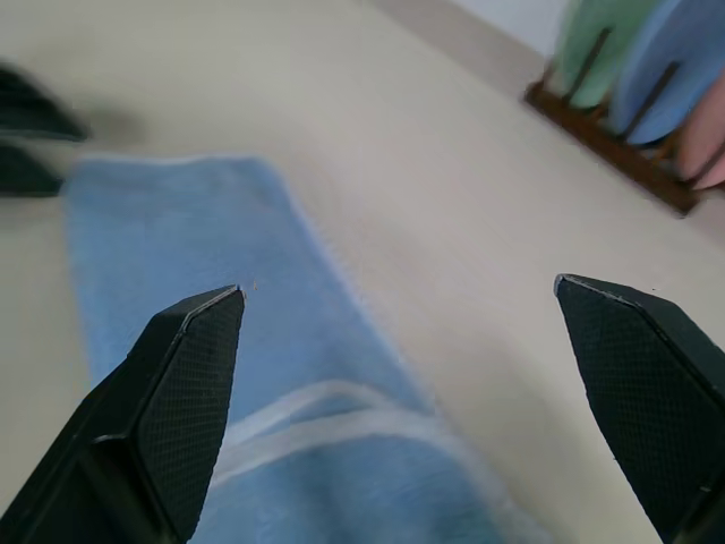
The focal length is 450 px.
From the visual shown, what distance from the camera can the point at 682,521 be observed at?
0.208ft

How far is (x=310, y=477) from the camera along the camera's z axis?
0.160 meters

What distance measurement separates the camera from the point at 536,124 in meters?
0.436

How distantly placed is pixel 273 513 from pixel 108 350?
94 mm

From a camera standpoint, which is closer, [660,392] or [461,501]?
[660,392]

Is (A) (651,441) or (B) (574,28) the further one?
(B) (574,28)

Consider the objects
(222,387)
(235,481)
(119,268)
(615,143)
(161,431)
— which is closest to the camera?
(161,431)

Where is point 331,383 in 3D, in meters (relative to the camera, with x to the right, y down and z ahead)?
(-0.011, 0.047, 0.187)

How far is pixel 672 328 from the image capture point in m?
0.070

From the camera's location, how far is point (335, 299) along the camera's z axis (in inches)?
8.71

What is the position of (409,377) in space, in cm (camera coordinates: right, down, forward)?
(2.4, 4.7, 20.0)

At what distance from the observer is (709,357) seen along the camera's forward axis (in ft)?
0.211

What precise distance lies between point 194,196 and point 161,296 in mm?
74

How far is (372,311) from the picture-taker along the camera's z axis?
0.223 m

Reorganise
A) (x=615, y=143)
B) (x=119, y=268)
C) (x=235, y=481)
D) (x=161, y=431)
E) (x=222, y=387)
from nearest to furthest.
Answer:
1. (x=161, y=431)
2. (x=222, y=387)
3. (x=235, y=481)
4. (x=119, y=268)
5. (x=615, y=143)

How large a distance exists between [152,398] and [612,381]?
3.05 inches

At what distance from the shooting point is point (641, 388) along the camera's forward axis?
2.86 inches

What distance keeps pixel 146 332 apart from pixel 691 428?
83 mm

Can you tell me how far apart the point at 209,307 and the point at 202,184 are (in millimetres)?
198

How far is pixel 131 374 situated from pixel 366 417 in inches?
5.13

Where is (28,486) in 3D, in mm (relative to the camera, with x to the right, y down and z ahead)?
(-39, 26, 53)

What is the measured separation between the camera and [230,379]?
3.63 inches

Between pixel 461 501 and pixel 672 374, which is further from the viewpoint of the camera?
pixel 461 501
